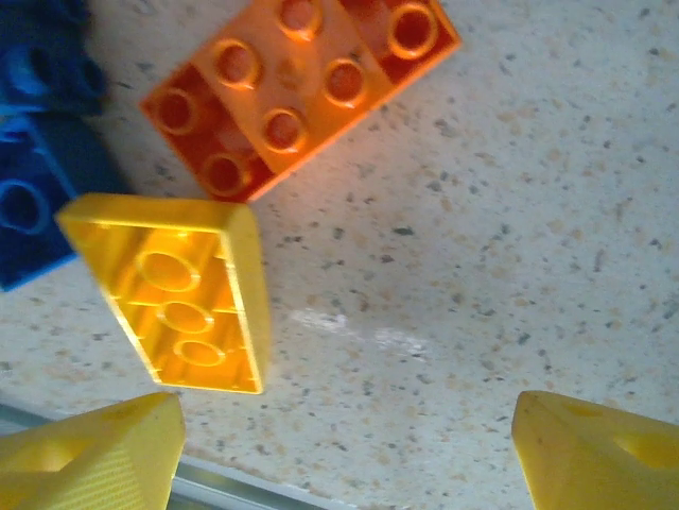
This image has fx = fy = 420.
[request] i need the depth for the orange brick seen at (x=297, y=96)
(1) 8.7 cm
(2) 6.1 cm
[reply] (1)
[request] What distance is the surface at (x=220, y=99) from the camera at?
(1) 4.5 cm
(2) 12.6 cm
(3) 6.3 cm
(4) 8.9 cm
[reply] (4)
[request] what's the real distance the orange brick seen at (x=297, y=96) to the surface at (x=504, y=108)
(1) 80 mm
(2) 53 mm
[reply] (2)
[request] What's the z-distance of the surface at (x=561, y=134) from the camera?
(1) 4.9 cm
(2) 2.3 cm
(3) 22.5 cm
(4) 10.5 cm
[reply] (4)
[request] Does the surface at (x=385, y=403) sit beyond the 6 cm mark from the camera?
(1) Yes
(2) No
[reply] (1)
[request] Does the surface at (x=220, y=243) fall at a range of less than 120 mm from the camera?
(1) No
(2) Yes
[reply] (2)
